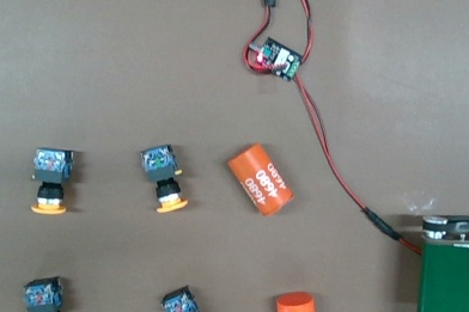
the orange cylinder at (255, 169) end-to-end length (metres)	0.080
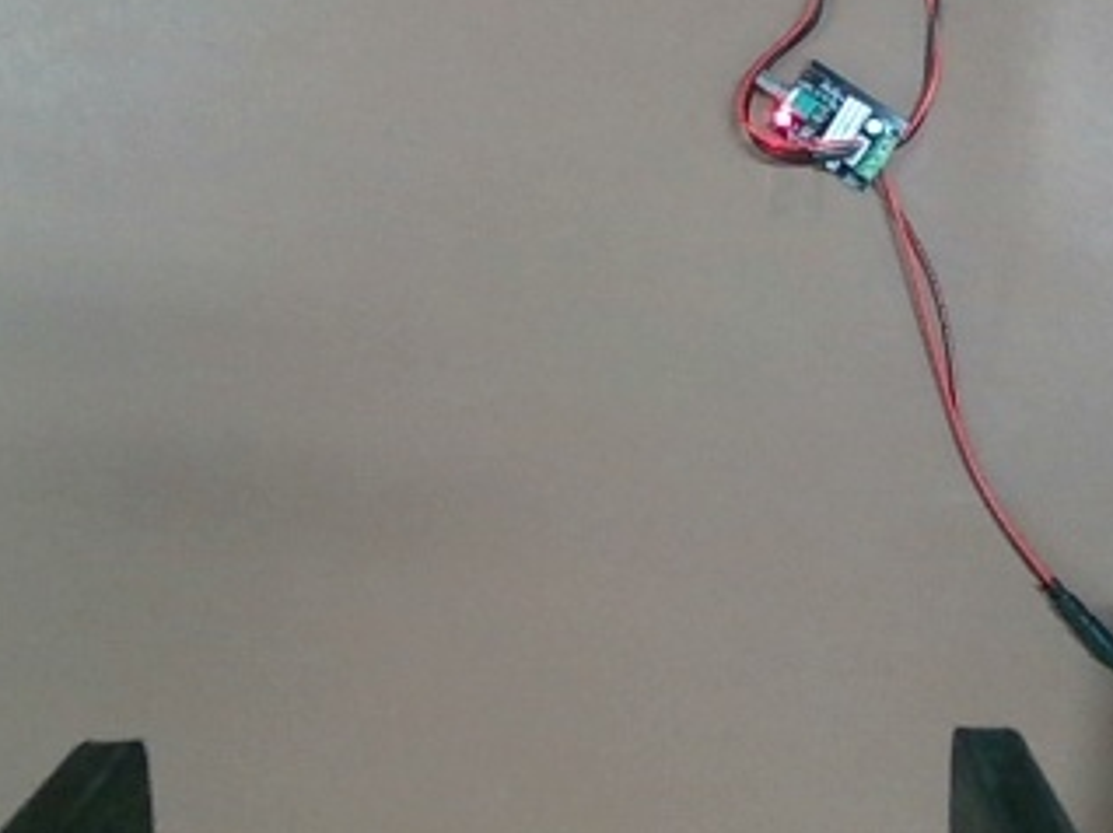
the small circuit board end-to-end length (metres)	0.053
